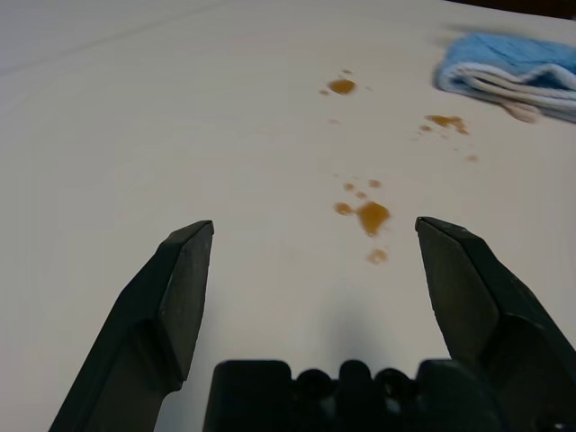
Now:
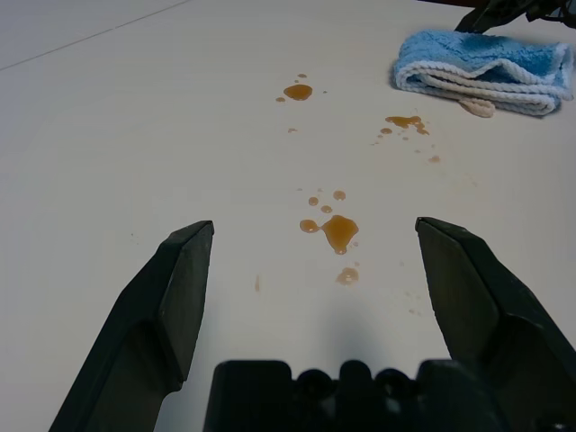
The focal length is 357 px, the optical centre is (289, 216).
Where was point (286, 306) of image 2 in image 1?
[317, 277]
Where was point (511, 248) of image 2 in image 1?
[541, 247]
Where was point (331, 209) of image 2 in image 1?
[366, 195]
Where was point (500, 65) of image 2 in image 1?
[549, 70]
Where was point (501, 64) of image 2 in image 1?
[550, 69]
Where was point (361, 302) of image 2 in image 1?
[387, 281]
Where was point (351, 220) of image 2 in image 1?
[384, 207]
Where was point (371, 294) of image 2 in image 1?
[397, 275]
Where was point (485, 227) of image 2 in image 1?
[516, 225]
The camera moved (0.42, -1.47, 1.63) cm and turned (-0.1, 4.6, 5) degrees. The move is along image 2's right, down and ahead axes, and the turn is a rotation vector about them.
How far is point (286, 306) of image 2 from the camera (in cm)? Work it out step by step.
Same point in image 1: (317, 277)
Lens distortion: small
With the camera's turn undone = (317, 277) rotated by (0.1, -4.6, -5) degrees = (293, 275)
Parallax in y = 275 − 306 = -31 px
Pixels from centre = 275 − 216 = 59 px
Depth = (focal length × move down − pixels from centre × move ahead) ÷ parallax = (357 × (-1.47) − 59 × 1.63) ÷ (-31) = (-524.79 − 96.17) ÷ (-31) = -620.96 ÷ (-31) = 20.0 cm
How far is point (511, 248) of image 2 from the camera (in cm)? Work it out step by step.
Same point in image 1: (541, 247)
Lens distortion: small
With the camera's turn undone = (541, 247) rotated by (0.1, -4.6, -5) degrees = (502, 225)
Parallax in y = 225 − 248 = -23 px
Pixels from centre = 225 − 216 = 9 px
Depth = (focal length × move down − pixels from centre × move ahead) ÷ parallax = (357 × (-1.47) − 9 × 1.63) ÷ (-23) = (-524.79 − 14.67) ÷ (-23) = -539.46 ÷ (-23) = 23.5 cm
